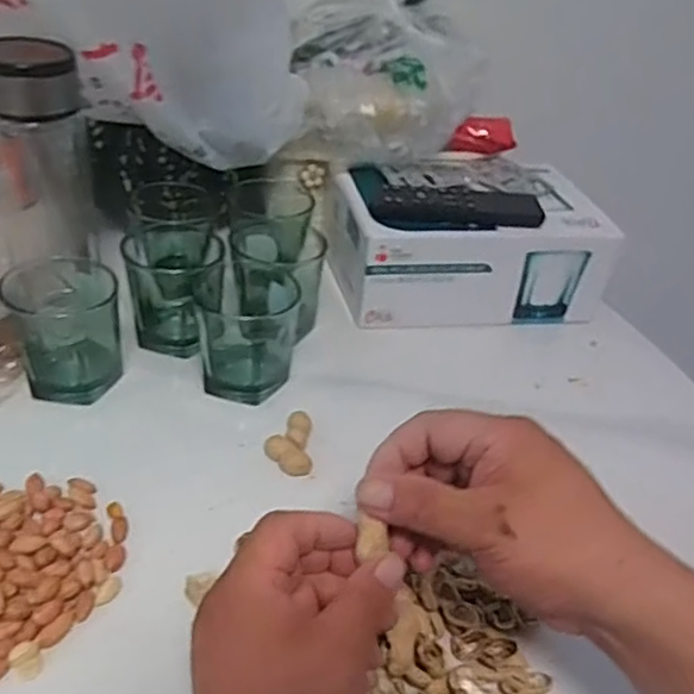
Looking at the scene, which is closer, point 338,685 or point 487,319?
point 338,685

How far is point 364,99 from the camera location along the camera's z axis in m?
0.652

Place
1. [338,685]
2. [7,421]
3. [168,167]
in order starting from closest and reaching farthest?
[338,685], [7,421], [168,167]

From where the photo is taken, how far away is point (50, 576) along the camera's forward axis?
14.43 inches

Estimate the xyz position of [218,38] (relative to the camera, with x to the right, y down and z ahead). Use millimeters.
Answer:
(-103, -242, 600)

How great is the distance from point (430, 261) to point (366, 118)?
0.463 ft

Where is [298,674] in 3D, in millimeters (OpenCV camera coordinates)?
(-18, 122, 258)

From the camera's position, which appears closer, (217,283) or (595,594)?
(595,594)

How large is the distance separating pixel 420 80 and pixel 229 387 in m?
0.326

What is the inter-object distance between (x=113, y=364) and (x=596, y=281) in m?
0.420

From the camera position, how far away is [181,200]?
0.668m

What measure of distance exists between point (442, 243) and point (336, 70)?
193 millimetres

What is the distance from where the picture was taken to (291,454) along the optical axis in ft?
1.558

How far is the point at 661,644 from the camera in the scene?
276 millimetres

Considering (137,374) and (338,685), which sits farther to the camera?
(137,374)

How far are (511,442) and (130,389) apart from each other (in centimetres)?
33.8

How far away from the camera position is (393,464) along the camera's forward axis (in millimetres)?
326

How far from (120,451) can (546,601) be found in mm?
351

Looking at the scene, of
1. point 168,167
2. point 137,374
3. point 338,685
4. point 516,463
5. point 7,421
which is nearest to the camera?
point 338,685

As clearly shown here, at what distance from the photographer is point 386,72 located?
68.4 centimetres

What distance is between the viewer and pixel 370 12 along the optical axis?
0.723m

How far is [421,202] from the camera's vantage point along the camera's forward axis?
1.997ft

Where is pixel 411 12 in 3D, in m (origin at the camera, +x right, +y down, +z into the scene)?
(0.060, -0.314, 0.726)
